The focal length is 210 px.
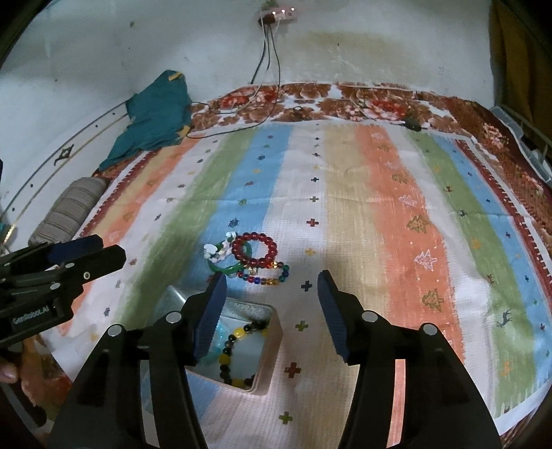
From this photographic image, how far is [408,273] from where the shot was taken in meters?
0.26

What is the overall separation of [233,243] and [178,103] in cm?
91.9

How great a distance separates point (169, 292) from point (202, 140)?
61.8cm

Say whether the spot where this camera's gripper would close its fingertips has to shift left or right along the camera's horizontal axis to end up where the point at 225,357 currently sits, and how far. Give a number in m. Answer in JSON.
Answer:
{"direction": "left", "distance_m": 0.063}

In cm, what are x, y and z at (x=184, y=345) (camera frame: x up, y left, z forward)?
(-4.4, 3.3, 6.3)

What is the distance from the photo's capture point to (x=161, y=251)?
35.5 centimetres

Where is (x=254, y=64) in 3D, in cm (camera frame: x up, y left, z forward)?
(76.4, 9.8, 79.2)

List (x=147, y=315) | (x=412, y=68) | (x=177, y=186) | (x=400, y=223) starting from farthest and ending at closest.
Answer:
(x=412, y=68) > (x=177, y=186) > (x=400, y=223) > (x=147, y=315)

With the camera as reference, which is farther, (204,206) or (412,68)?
(412,68)

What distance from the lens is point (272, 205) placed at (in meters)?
0.40

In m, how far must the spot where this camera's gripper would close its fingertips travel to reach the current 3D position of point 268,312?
0.09

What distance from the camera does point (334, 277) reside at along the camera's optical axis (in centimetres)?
27.9

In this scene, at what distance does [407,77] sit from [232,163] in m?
0.90

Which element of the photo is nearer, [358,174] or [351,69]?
[358,174]

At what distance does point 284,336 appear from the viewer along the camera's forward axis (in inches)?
9.13

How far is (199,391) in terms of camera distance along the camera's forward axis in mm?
182

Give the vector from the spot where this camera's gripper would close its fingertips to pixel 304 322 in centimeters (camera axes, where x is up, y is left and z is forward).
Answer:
(-8.2, -3.4, 11.3)

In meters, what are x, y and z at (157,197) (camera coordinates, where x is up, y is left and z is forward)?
(0.073, 0.303, 0.484)

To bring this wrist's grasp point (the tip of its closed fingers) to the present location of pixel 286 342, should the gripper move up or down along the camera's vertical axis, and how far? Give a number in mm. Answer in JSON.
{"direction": "down", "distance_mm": 102}

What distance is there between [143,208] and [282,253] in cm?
38.3

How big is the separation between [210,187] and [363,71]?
85.2 centimetres

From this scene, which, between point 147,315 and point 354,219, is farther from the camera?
point 354,219

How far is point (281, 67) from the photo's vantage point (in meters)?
0.79

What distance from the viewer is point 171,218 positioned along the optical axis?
417mm

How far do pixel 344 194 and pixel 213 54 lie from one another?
0.98 m

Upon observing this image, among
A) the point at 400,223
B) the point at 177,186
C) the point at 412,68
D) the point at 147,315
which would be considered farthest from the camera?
the point at 412,68

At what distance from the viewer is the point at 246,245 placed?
34.2 cm
